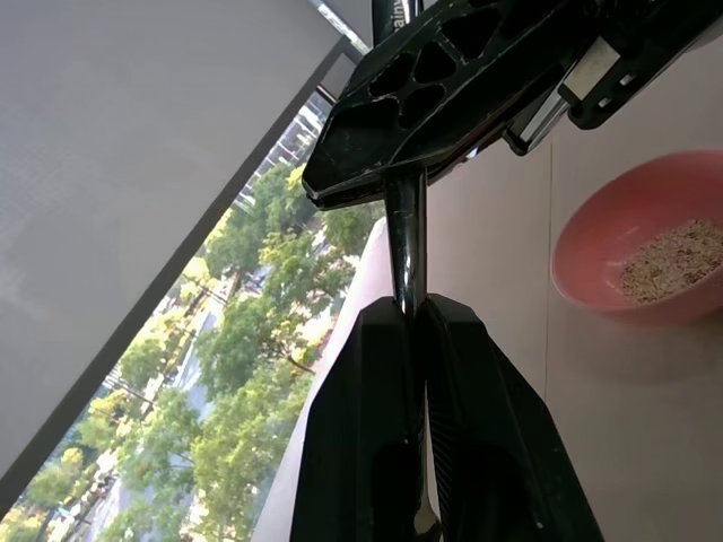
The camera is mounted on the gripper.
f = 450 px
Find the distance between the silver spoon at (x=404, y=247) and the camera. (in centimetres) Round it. 9 cm
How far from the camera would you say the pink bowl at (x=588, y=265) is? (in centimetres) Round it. 32 cm
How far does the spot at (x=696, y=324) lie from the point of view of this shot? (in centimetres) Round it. 25 cm
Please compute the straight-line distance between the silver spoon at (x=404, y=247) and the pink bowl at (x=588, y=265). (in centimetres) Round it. 26 cm
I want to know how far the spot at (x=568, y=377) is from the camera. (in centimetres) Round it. 30 cm
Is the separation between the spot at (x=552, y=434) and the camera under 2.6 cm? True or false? false
